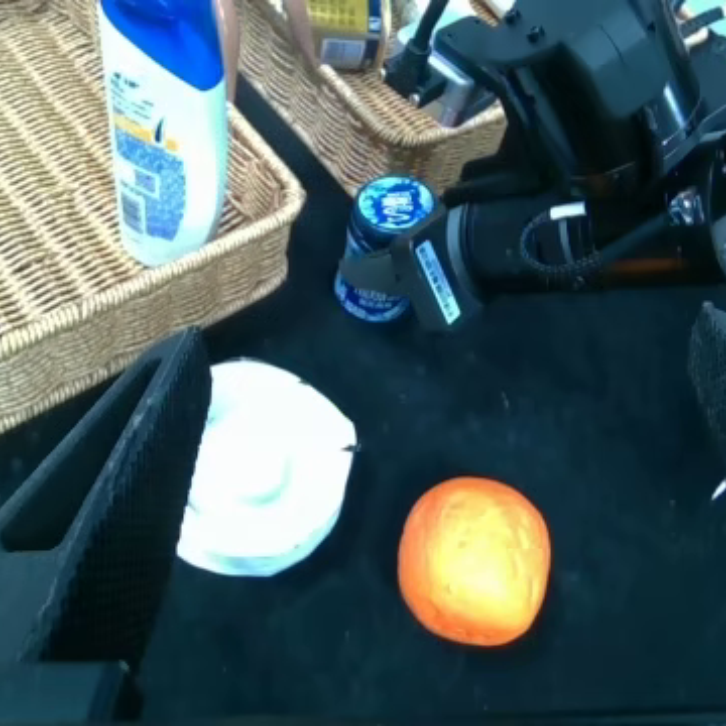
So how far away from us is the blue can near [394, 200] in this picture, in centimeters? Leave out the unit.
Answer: 35.8
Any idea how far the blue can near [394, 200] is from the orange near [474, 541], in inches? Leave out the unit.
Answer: 7.3
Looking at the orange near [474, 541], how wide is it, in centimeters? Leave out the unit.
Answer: 6.7
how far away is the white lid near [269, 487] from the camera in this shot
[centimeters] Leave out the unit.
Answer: 31.8
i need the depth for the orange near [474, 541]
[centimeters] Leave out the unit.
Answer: 28.3
